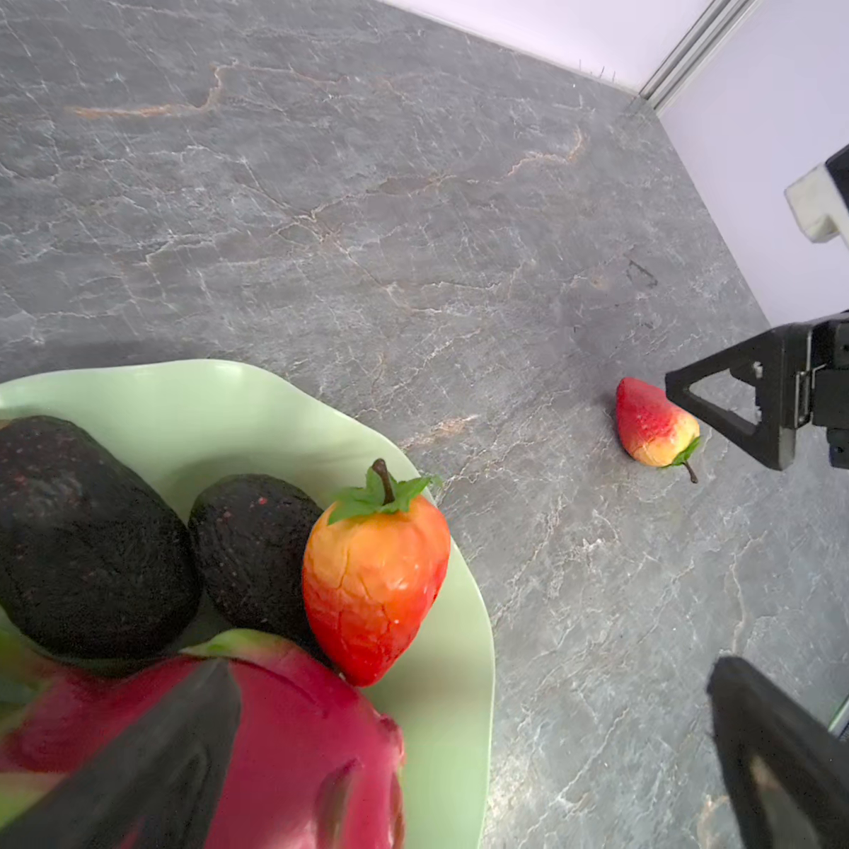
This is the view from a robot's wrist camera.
Could you work out the full three-part move from my fingertips to the dragon fruit @ (306, 741)? -> 4.5 cm to the left, 5.6 cm down, 2.6 cm forward
